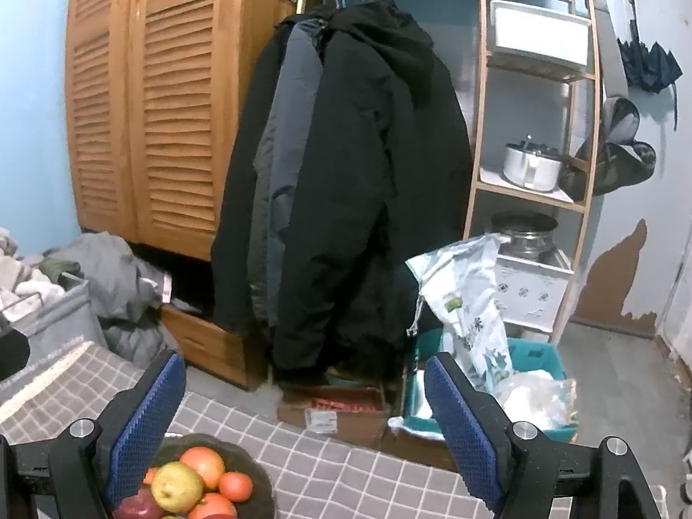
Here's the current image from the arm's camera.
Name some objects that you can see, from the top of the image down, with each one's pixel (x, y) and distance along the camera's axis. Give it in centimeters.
white storage box: [561, 39], 47.9 cm
white cooking pot: [529, 165], 67.2 cm
white storage box: [531, 294], 70.6 cm
teal plastic basket: [526, 355], 70.5 cm
cardboard box: [364, 429], 80.1 cm
orange fruit: [206, 462], 40.5 cm
orange fruit: [237, 487], 38.1 cm

